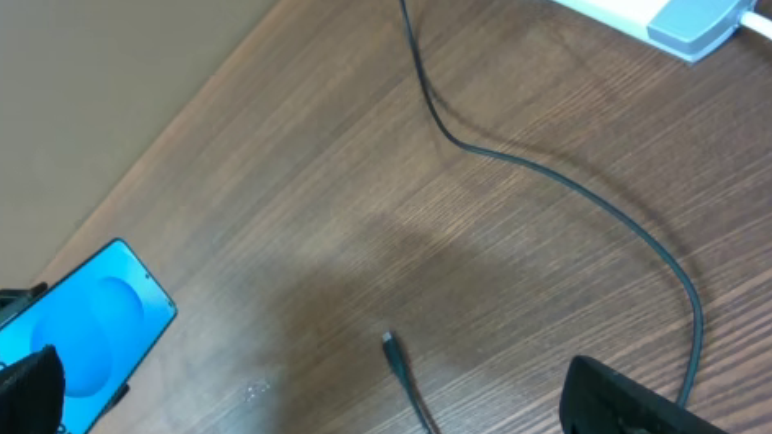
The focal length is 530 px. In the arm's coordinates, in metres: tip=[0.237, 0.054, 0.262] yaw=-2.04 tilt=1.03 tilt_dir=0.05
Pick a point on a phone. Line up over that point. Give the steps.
Phone: at (100, 316)
Spot straight below the gripper: (627, 407)
Error right in the image ≈ -0.237 m
Error up in the image ≈ 0.048 m
Image right, in the arm's axes = (cos(yaw), sin(yaw)) = (cos(-2.04), sin(-2.04)) = (-0.452, -0.892)
Image up, in the arm's axes = (-sin(yaw), cos(yaw)) = (0.892, -0.452)
Move = error right · image right + error up · image up = -0.237 · (-0.452, -0.892) + 0.048 · (0.892, -0.452) = (0.150, 0.190) m
Target = tip + move = (0.237, 0.054) + (0.150, 0.190) = (0.387, 0.244) m
Length of the move = √(0.150² + 0.190²) = 0.242 m
Lined up before the move (within 0.02 m)? 0.242 ≥ 0.02, so no
